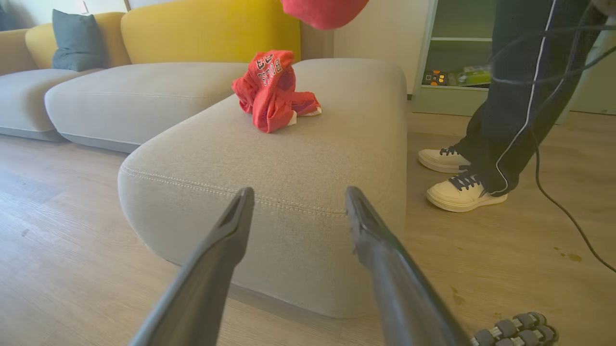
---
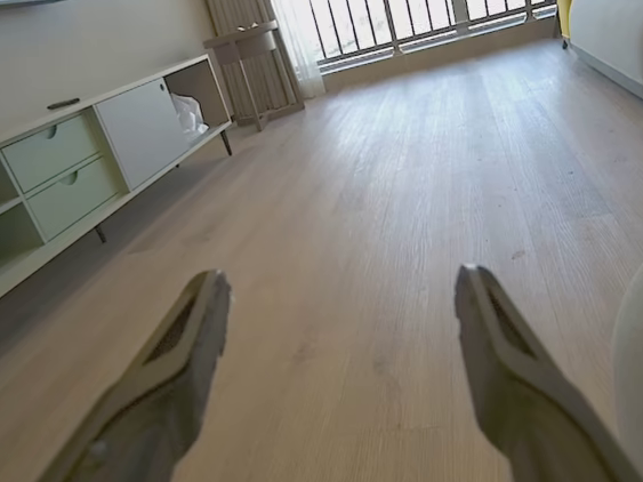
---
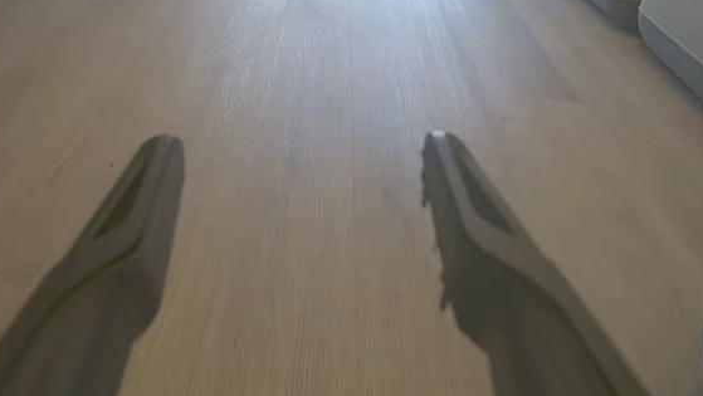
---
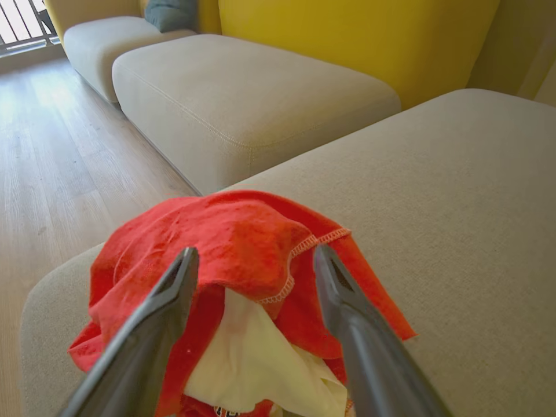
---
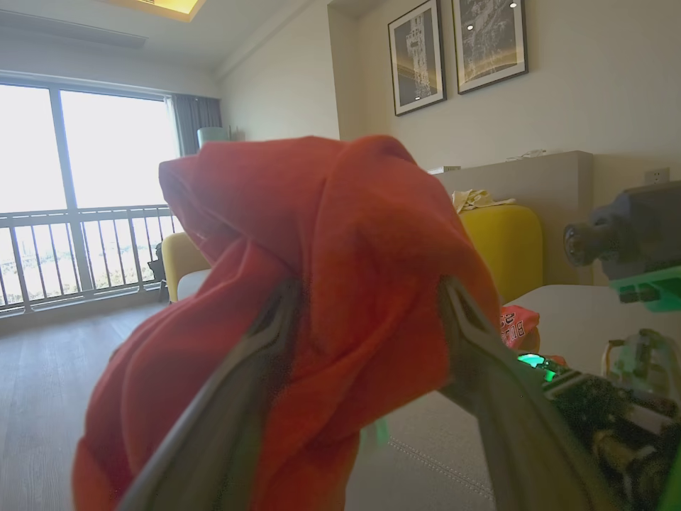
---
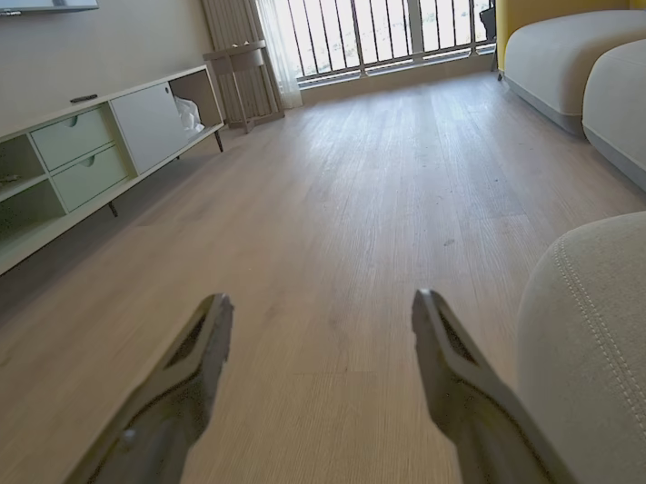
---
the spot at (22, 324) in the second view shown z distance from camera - 161 centimetres
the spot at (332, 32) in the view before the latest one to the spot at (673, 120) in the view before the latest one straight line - 195 centimetres
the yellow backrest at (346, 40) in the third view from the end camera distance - 81 centimetres
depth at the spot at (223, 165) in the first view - 39 centimetres
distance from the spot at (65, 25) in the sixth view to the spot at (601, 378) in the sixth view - 234 centimetres
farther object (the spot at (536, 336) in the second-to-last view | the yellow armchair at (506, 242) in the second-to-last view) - the yellow armchair at (506, 242) in the second-to-last view
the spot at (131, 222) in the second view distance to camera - 218 centimetres
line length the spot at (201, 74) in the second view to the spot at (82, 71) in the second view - 51 centimetres
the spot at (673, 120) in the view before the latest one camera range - 120 centimetres
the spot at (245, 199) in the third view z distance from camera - 95 centimetres
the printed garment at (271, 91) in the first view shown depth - 42 centimetres
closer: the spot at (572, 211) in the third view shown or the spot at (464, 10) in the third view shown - the spot at (572, 211) in the third view shown
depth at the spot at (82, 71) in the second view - 223 centimetres
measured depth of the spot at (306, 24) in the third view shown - 152 centimetres
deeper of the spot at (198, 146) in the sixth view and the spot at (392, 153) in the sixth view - the spot at (198, 146) in the sixth view
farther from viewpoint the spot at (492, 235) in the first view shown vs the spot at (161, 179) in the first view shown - the spot at (492, 235) in the first view shown
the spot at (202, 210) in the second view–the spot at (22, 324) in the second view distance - 69 centimetres
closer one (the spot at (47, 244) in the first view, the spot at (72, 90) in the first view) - the spot at (47, 244) in the first view
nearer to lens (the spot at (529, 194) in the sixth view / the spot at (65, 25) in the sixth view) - the spot at (529, 194) in the sixth view
